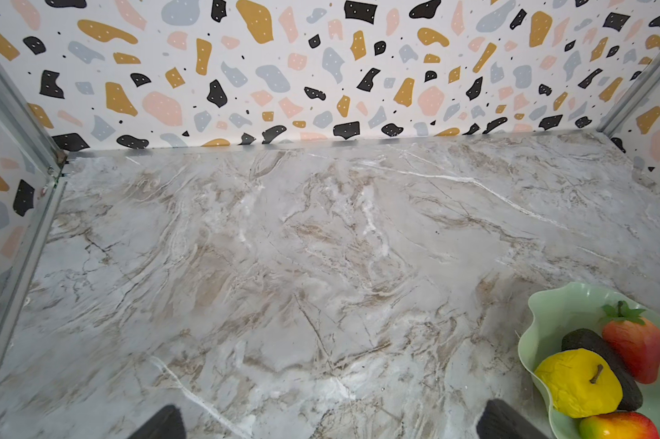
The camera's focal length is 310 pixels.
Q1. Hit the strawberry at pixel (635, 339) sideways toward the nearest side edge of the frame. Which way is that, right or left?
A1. right

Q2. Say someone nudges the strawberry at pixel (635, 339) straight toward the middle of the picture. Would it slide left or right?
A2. left

